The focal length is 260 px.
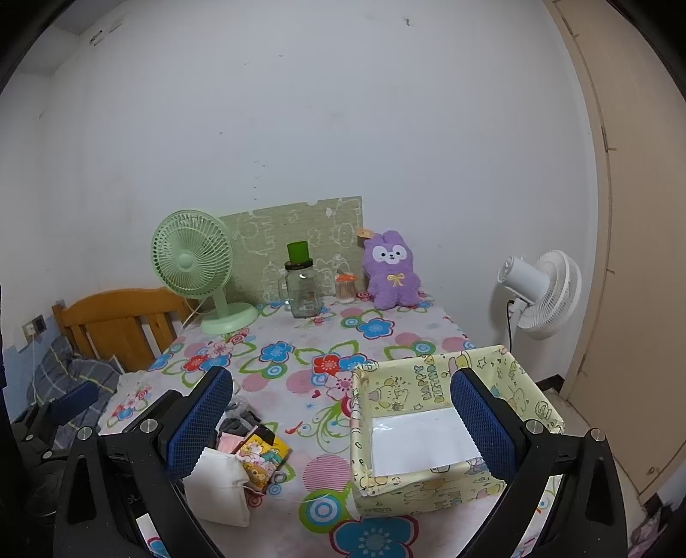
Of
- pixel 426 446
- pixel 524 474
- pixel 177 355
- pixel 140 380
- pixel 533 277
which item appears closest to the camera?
pixel 524 474

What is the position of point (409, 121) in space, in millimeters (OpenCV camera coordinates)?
(199, -503, 631)

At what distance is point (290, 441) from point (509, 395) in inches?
11.18

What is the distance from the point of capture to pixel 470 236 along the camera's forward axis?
75.8 cm

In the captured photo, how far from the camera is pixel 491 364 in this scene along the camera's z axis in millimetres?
290

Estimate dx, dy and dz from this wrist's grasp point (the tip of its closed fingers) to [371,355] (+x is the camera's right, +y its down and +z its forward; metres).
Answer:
(0.055, 0.077, 0.354)

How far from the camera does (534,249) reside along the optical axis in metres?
0.776

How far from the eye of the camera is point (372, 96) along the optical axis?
0.601 m

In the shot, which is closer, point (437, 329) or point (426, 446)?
point (426, 446)

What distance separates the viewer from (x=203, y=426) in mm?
76

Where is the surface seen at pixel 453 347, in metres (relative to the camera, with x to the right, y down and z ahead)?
(0.217, 0.102, 0.469)

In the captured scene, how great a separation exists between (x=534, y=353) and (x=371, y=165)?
41.29 inches

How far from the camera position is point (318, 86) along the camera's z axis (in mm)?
584

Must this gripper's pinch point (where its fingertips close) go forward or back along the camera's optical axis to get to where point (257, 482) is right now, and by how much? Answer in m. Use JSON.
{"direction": "forward", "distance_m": 0.096}

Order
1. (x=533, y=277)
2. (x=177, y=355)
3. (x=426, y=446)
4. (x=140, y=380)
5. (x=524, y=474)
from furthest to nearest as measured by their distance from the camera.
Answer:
(x=533, y=277), (x=177, y=355), (x=140, y=380), (x=426, y=446), (x=524, y=474)

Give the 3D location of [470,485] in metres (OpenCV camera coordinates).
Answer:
(0.114, 0.167, 0.165)

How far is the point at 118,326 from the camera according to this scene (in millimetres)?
768

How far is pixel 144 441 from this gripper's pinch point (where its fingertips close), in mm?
97

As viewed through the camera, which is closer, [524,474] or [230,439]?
[524,474]

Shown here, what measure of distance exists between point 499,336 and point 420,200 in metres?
0.614

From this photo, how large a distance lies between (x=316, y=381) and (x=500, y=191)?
2.613ft

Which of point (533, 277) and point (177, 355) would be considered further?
point (533, 277)

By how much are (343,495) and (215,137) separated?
87.0cm

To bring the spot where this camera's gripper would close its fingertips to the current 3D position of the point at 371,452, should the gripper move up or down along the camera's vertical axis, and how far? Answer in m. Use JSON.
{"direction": "down", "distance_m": 0.148}

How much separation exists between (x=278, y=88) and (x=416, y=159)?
462 mm

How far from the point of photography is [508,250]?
77.7 cm

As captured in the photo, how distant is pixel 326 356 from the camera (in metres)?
0.497
